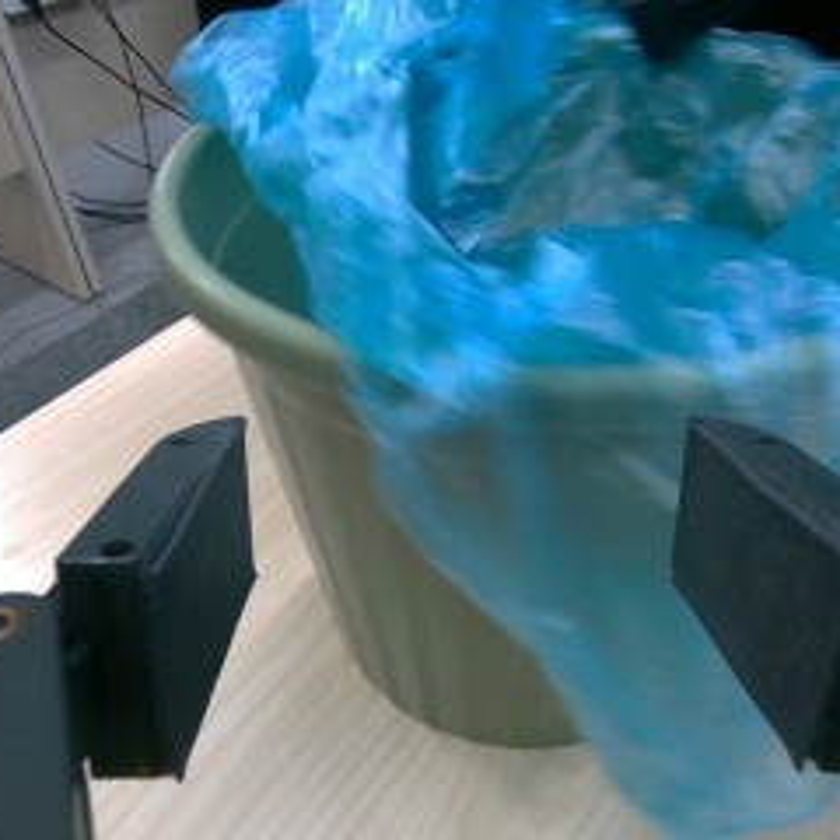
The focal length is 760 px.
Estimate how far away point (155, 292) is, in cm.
170.9
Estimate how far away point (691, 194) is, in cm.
26.1
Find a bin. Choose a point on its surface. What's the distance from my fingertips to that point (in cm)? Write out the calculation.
Where the fingertips would meet: pixel (478, 463), depth ≈ 11.2 cm
Bin: pixel (369, 614), depth ≈ 25.9 cm
Forward = object depth - fingertip depth = 25.9 - 11.2 = 14.7 cm
Right of the fingertips ≈ -2.3 cm
Down from the fingertips ≈ 6.0 cm
Distance = √(forward² + right² + down²) = √(14.7² + (-2.3)² + 6.0²) = 16.0 cm
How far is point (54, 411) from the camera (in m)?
0.447
